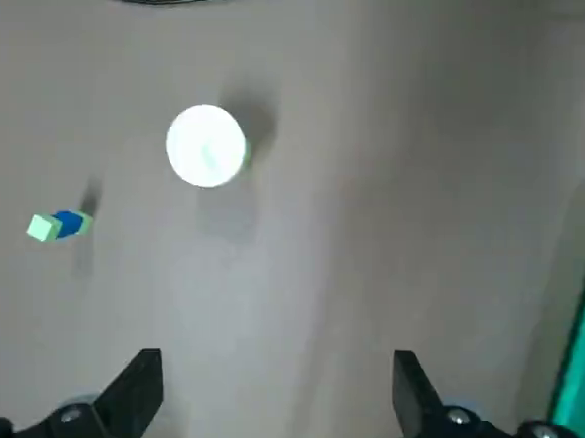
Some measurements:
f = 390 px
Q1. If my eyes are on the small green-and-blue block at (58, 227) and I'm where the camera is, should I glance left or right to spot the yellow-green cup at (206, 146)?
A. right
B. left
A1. A

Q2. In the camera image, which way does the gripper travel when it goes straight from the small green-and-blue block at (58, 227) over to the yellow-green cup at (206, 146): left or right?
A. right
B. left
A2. A

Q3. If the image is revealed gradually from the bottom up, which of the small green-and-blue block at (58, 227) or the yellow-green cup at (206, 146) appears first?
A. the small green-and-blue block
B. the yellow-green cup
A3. A

